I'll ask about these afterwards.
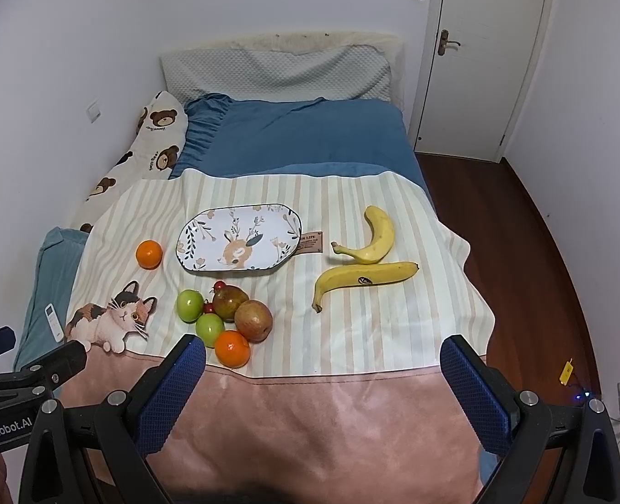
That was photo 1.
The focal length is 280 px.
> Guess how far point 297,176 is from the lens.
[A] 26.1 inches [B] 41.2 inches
A
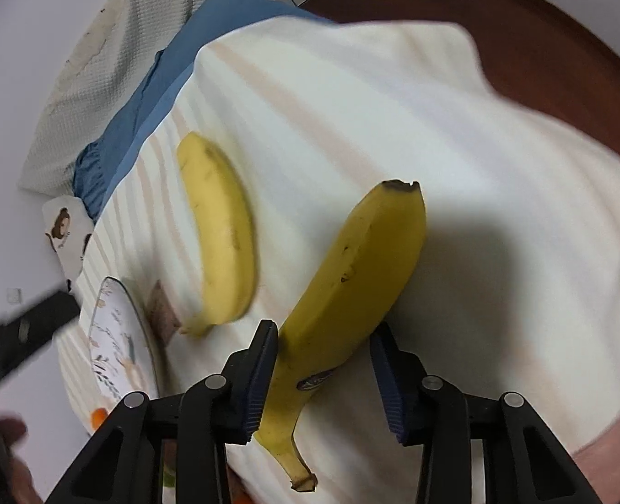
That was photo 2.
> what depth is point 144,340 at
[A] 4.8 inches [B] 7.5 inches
B
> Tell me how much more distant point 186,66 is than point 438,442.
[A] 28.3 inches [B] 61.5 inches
A
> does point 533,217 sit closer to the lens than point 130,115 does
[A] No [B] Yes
B
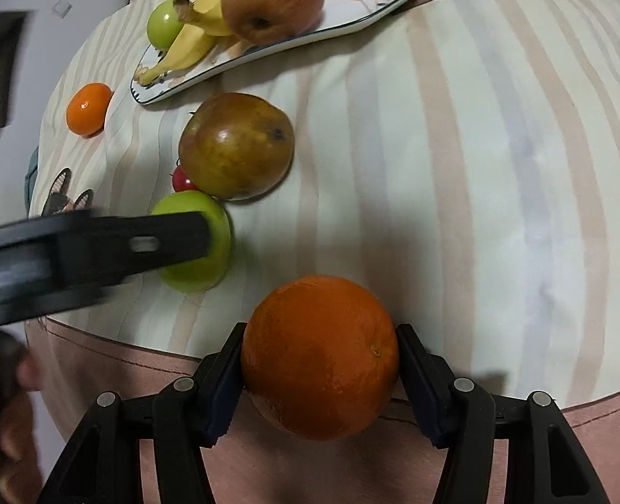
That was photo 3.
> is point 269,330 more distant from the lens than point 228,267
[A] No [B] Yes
A
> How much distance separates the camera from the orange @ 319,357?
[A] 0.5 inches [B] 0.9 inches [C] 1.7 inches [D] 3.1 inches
D
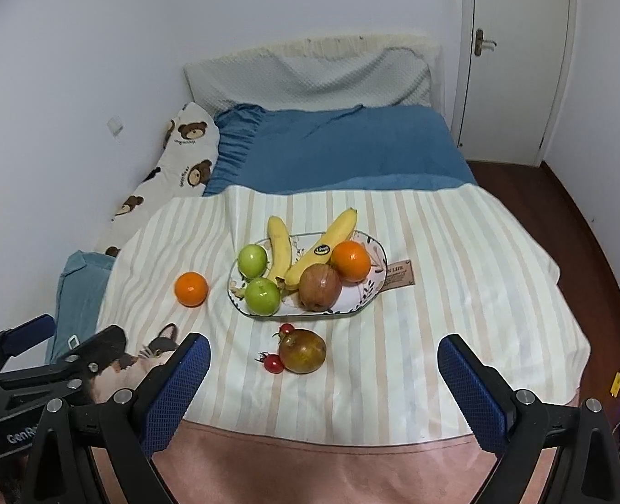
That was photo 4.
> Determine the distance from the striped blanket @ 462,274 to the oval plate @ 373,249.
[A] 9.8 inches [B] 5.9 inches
B
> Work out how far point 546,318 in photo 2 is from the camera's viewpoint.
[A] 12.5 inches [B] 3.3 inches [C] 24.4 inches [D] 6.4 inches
B
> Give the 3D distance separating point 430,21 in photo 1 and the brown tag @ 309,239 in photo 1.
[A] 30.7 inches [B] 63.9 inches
B
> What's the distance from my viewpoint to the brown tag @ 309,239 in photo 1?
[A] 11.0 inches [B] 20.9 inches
B
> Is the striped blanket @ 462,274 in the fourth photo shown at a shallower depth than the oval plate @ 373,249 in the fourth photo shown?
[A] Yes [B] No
A
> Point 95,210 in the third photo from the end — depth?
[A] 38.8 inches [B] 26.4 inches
A
